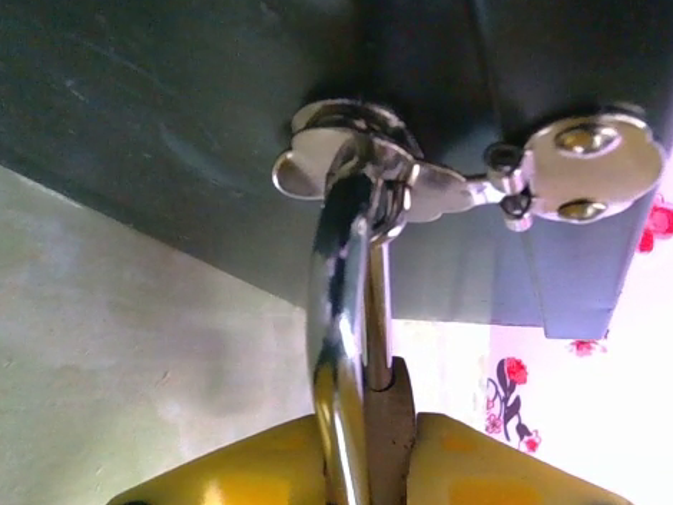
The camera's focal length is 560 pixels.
Prompt: Depth to the spot at pixel (x=0, y=401), please.
Response: 83 mm

Prompt: What's the camera depth reading for the spot at pixel (x=113, y=341)?
Response: 103 mm

Prompt: Can you measure the spot at pixel (x=619, y=122) to the spot at pixel (x=251, y=396)?
Response: 117 mm

Prompt: Determine the distance from the spot at pixel (x=407, y=336) to the spot at pixel (x=622, y=468).
Response: 420 mm

Prompt: How far does the spot at pixel (x=251, y=396) lie from the point of view of this shot?
Response: 147 mm

Prompt: Pick the nearer of the spot at pixel (x=63, y=437) and the spot at pixel (x=622, y=468).
Response: the spot at pixel (x=63, y=437)

Prompt: Tell me: the spot at pixel (x=619, y=122) or the spot at pixel (x=407, y=336), which is nearer the camera?
Response: the spot at pixel (x=619, y=122)

